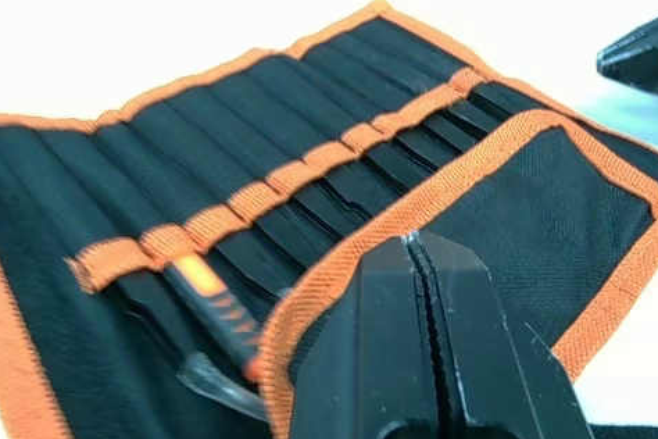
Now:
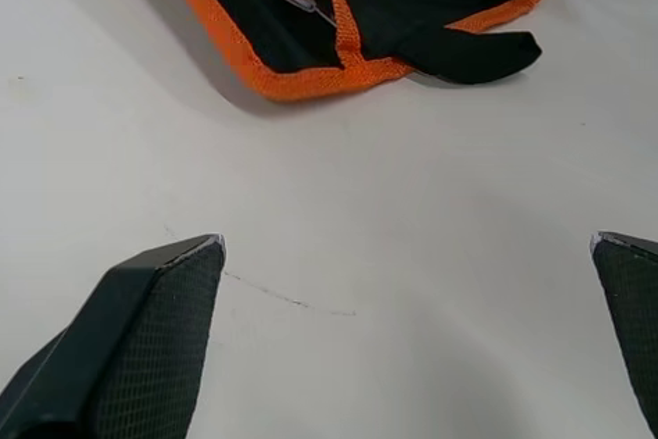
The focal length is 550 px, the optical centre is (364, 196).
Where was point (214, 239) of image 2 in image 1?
on the gripper
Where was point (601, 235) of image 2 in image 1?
on the gripper
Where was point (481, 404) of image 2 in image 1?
out of view
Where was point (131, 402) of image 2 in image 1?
on the gripper
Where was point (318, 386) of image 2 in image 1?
out of view
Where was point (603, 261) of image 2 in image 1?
on the gripper
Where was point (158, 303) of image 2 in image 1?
on the gripper
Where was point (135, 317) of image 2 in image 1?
on the gripper
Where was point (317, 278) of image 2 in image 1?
out of view
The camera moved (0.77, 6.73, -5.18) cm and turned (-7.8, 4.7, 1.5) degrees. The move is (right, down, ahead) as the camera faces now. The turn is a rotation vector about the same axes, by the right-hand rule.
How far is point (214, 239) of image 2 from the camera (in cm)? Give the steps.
Match in image 1: it moves with the camera, so can't triangulate
Depth: about 9.6 cm
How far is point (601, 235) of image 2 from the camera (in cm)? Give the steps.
Match in image 1: it moves with the camera, so can't triangulate
Depth: about 10.0 cm
